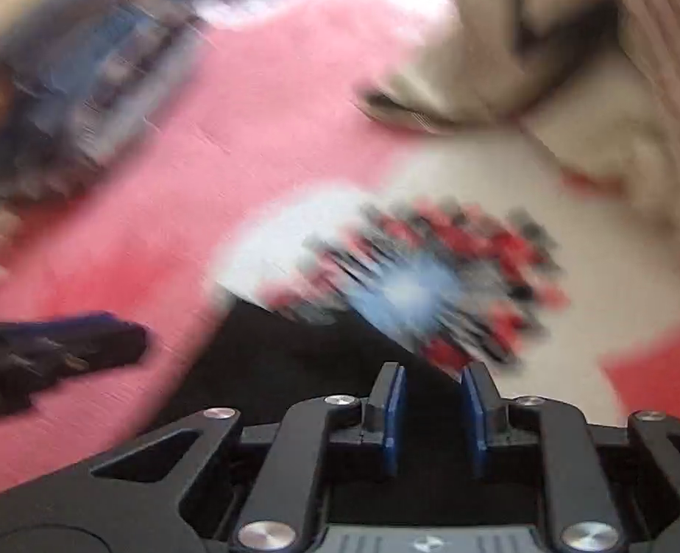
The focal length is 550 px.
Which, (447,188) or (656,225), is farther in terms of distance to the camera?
(447,188)

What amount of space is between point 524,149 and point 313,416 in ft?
0.728

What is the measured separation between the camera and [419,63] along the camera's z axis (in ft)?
1.112

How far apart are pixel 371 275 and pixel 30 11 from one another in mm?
390

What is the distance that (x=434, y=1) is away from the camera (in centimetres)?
45.5

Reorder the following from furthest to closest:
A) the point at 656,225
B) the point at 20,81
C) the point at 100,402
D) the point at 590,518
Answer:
1. the point at 20,81
2. the point at 100,402
3. the point at 656,225
4. the point at 590,518

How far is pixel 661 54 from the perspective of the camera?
0.618ft

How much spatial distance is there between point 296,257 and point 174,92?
321 millimetres

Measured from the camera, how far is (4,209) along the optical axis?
1.349 ft

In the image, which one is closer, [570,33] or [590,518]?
[590,518]

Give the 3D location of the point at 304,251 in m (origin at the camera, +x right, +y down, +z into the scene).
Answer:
(-0.018, -0.012, 0.273)

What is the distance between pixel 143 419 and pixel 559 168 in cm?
23.2

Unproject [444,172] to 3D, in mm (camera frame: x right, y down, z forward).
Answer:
(53, -54, 276)

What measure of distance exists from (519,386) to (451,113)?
18.2 centimetres

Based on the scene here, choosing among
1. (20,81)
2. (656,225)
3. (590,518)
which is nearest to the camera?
(590,518)

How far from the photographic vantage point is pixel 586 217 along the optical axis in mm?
221

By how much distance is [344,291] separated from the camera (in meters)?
0.243

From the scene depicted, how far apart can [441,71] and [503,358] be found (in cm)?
20.7

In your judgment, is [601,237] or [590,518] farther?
[601,237]

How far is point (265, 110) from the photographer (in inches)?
15.84

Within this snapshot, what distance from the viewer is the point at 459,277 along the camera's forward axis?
0.736ft

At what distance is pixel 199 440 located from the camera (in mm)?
82

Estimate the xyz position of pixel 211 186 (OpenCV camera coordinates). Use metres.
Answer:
(-0.085, -0.058, 0.352)
